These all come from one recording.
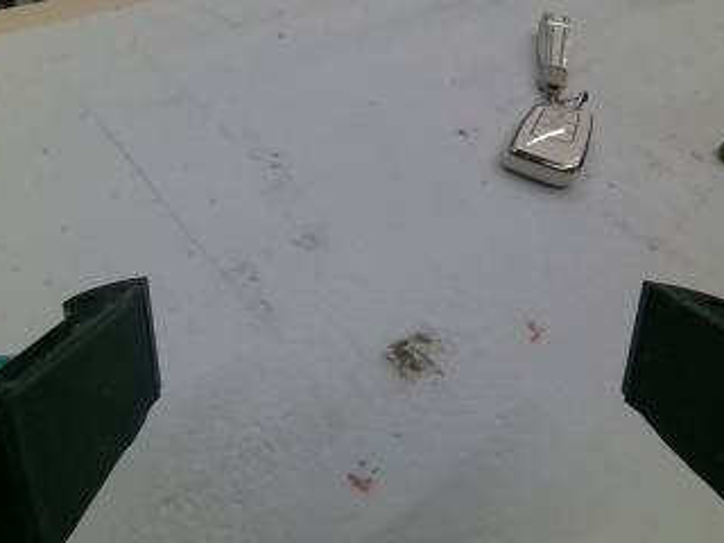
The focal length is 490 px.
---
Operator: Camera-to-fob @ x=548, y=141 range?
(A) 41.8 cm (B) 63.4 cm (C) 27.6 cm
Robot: C
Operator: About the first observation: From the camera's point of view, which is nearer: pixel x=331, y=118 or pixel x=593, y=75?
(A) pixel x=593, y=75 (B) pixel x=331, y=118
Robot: B
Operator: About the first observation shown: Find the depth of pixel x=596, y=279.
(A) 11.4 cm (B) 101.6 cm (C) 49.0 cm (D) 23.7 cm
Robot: D
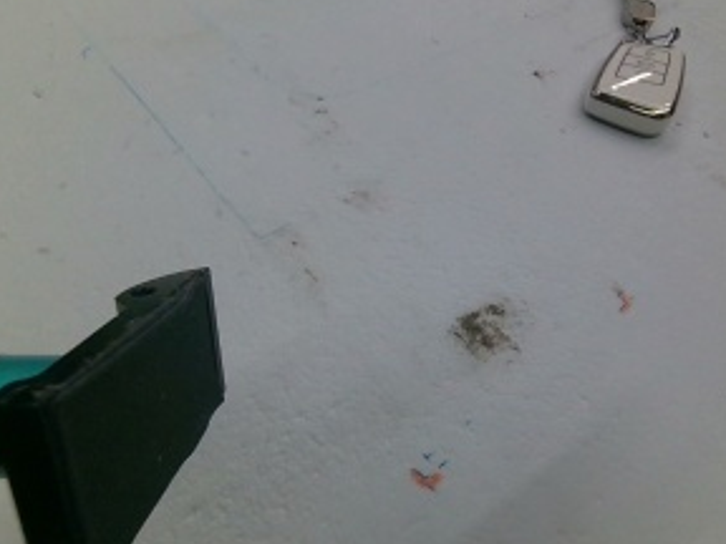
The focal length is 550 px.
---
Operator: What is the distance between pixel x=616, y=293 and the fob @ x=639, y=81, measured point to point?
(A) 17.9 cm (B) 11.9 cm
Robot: B
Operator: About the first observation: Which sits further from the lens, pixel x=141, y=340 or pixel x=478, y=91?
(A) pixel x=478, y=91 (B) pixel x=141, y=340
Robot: A
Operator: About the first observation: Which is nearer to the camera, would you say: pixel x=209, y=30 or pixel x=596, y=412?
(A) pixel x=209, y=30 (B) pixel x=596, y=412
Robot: B
